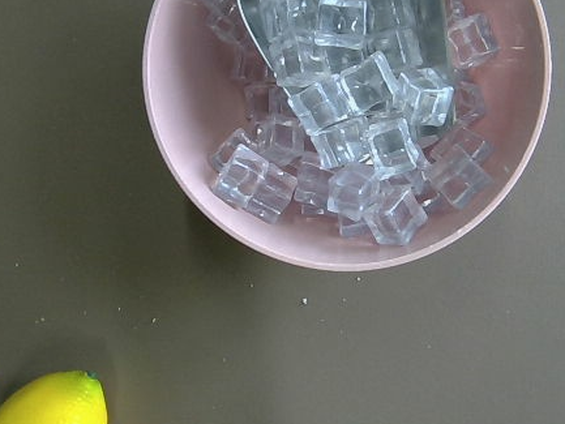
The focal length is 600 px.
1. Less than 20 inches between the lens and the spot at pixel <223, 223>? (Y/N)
Y
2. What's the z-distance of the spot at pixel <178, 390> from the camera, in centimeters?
It's roughly 40.2 centimeters from the lens.
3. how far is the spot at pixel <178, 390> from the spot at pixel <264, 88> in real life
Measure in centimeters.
I'd say 20.3 centimeters.
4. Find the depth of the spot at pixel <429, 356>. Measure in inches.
Around 15.4 inches.
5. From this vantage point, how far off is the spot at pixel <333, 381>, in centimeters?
The camera is 39.6 centimeters from the spot at pixel <333, 381>.
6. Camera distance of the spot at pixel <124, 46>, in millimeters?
I'd estimate 394 millimeters.
